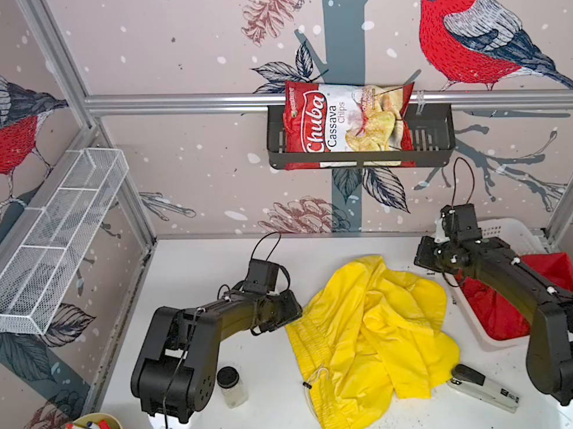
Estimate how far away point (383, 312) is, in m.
0.978
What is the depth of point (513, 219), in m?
1.140
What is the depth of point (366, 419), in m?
0.858
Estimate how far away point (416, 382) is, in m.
0.901
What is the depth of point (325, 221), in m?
1.269
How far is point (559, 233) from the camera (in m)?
1.255
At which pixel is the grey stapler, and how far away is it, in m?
(462, 377), 0.904 m
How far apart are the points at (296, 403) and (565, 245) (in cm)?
94.9
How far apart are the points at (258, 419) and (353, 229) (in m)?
0.632
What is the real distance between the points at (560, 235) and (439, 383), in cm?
65.9
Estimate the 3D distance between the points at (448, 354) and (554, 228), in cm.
58.2
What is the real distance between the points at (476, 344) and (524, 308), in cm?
38.4
